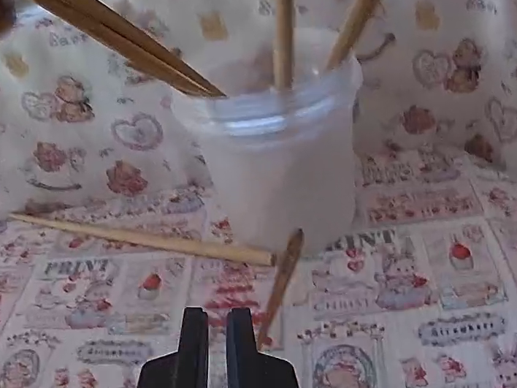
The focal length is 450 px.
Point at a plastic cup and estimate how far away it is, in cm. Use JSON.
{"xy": [280, 152], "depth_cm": 20.1}
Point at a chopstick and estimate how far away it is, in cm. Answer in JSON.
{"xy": [158, 241], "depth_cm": 28.3}
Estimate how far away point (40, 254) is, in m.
0.311
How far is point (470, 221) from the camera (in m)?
0.231
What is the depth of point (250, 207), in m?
0.237
